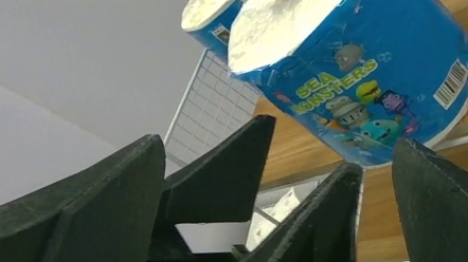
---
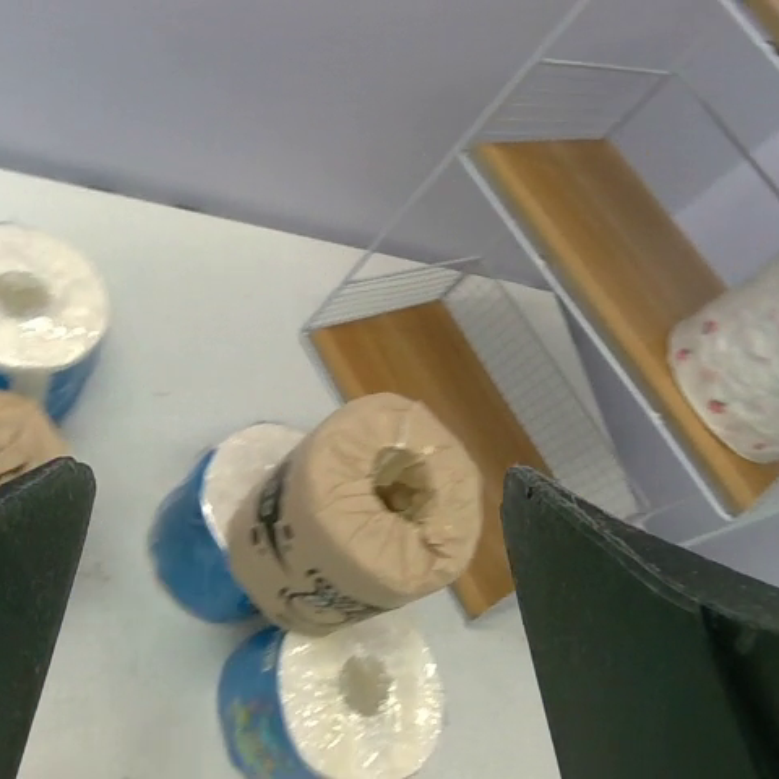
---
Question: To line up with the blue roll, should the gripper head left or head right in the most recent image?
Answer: left

